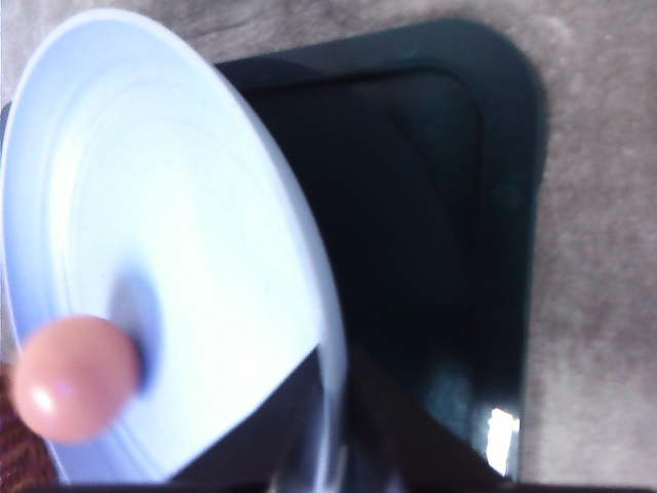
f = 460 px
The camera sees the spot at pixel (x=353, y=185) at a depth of 0.130 m.
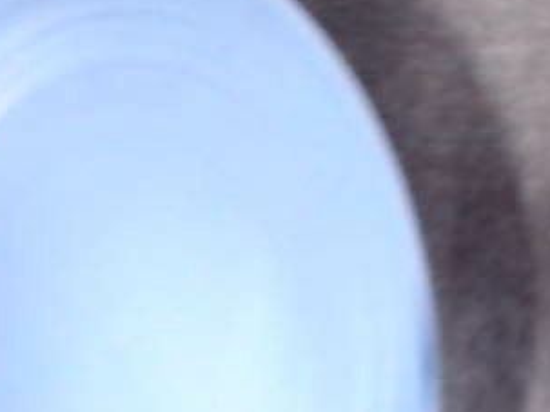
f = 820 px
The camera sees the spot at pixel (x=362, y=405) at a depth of 0.175 m.
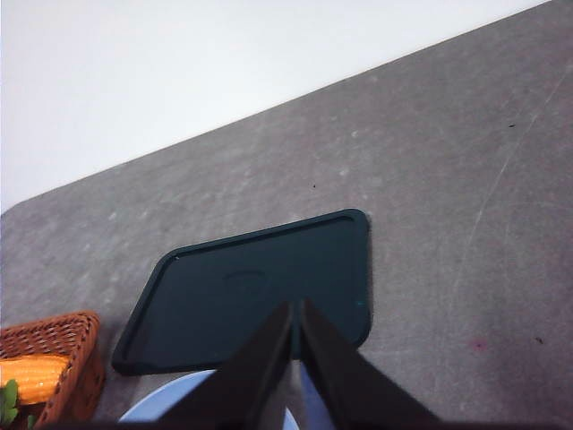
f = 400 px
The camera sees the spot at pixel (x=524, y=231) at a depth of 0.330 m.
